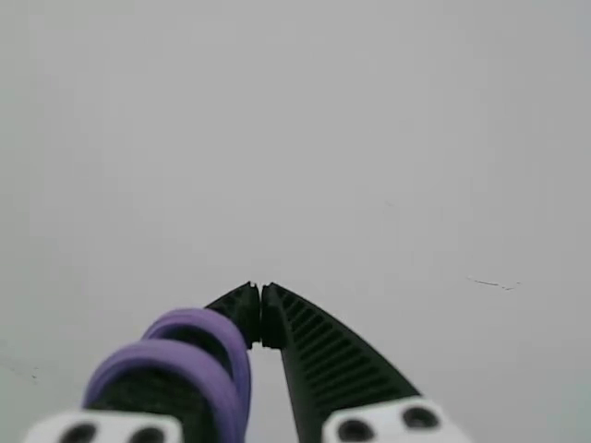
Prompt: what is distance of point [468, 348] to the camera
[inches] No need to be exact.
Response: approx. 15 in

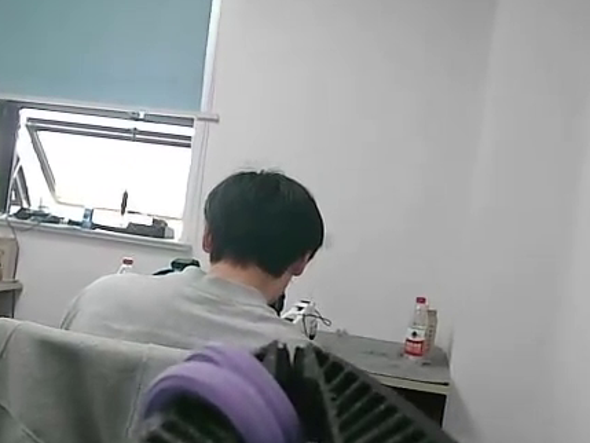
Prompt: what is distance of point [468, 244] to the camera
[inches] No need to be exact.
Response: approx. 75 in

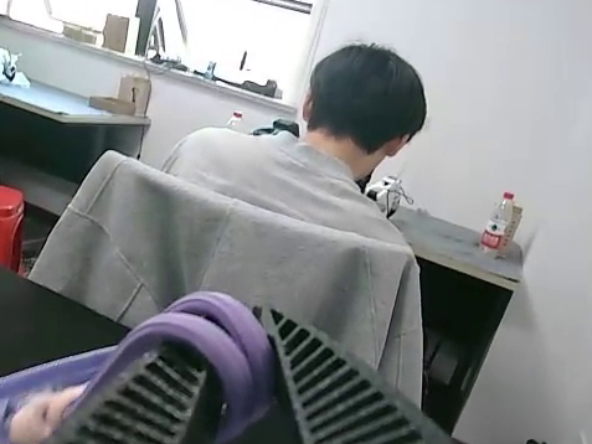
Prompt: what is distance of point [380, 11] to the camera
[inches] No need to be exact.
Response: approx. 81 in

